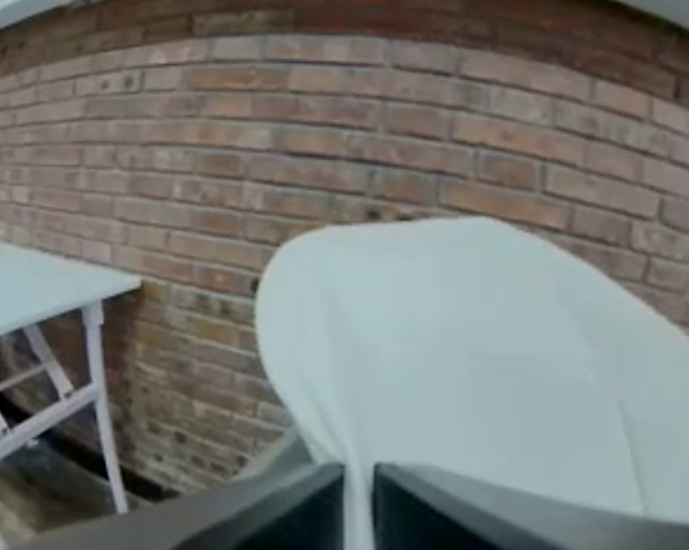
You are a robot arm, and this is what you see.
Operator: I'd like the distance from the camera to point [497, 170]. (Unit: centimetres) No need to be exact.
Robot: Seen from the camera, point [497, 170] lies at a depth of 58 centimetres.
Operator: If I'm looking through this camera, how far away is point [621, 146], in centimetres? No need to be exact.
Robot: Point [621, 146] appears at a camera distance of 52 centimetres.
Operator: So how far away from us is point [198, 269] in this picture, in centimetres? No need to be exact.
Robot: In camera coordinates, point [198, 269] has a depth of 74 centimetres.
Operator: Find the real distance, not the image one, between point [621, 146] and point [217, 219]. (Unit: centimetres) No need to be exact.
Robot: The real-world distance between point [621, 146] and point [217, 219] is approximately 79 centimetres.
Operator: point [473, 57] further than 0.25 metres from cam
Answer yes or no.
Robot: yes
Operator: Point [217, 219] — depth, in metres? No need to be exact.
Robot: Seen from the camera, point [217, 219] lies at a depth of 0.71 metres.
